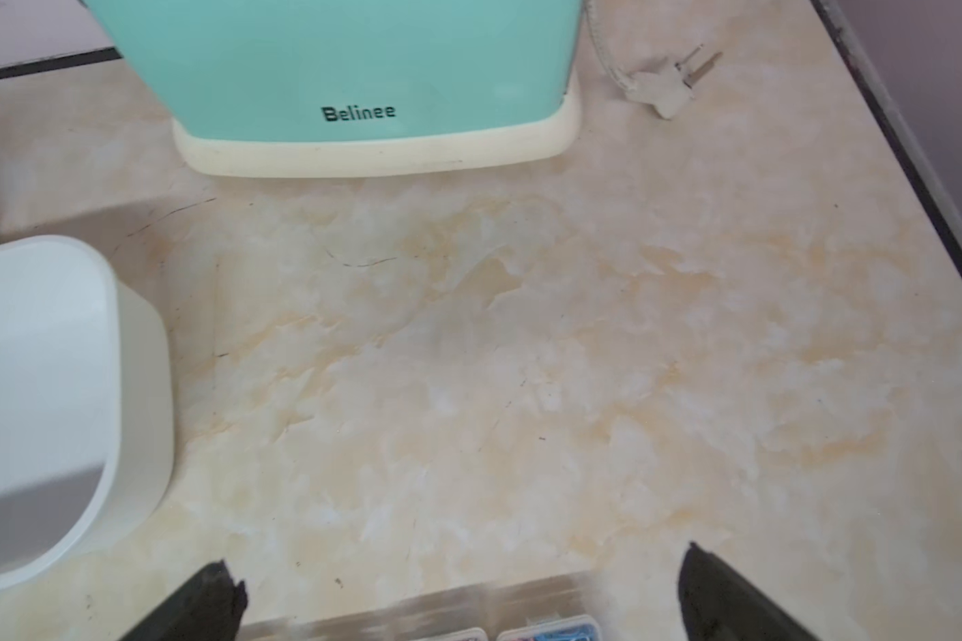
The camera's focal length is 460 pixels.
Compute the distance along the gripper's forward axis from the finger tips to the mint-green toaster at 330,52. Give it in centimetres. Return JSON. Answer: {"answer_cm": 22}
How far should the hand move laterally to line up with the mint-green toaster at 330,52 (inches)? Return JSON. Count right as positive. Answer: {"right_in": -3}
